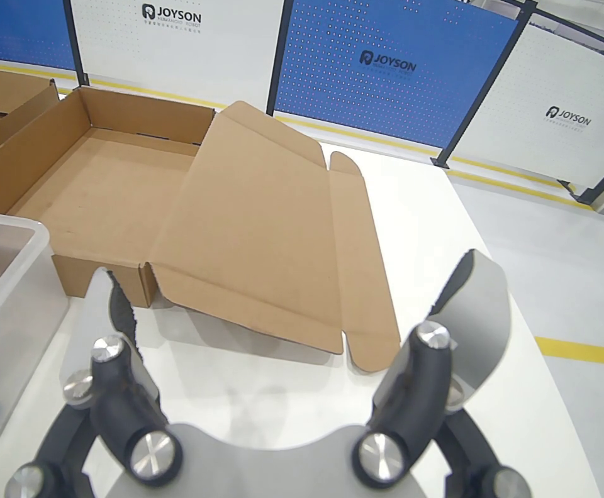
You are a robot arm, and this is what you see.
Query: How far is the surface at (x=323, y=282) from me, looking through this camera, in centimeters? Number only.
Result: 34.8
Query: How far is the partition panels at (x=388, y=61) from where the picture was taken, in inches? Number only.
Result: 83.8
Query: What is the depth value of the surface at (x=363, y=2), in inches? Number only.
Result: 74.5
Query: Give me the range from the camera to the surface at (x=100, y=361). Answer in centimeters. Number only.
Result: 7.1
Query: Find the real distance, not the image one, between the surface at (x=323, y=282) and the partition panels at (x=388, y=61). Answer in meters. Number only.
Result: 2.297
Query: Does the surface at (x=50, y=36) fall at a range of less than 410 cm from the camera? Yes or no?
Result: yes
